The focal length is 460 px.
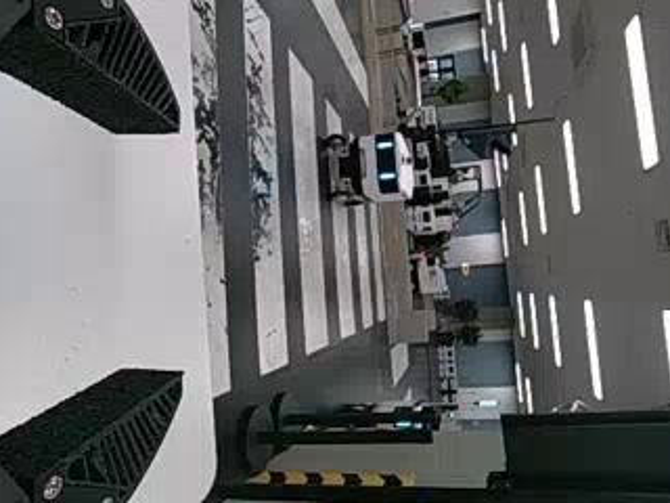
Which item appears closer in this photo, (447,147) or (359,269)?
(359,269)

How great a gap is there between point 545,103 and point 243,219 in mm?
6438

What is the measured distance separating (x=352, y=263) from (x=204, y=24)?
9.652 feet

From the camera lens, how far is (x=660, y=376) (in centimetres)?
382.0

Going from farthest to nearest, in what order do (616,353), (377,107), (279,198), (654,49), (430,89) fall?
(430,89)
(377,107)
(616,353)
(654,49)
(279,198)

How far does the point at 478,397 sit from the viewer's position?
1406.3 cm

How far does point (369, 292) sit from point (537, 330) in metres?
5.889

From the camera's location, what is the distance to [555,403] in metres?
8.233

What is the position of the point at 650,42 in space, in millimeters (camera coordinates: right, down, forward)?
(2480, -1642, 3468)

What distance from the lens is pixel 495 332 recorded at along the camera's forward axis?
46.259 feet

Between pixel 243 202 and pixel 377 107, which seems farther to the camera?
pixel 377 107

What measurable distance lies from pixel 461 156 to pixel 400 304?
282.46 inches

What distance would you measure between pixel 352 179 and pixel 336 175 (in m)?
0.164

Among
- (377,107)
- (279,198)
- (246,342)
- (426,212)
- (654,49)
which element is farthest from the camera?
(426,212)

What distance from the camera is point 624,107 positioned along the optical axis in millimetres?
4068

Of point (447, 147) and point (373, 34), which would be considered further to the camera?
point (447, 147)

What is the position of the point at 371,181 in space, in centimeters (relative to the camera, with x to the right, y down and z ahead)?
(31.9, -61.0, 394.7)

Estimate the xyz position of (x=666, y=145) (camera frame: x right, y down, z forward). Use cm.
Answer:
(252.0, -80.4, 334.8)

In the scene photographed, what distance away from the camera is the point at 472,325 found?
14309mm

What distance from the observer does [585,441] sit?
1311mm

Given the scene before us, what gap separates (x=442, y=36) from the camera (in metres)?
14.356

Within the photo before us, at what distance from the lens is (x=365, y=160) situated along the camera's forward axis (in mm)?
3966

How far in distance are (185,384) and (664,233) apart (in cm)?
404.0
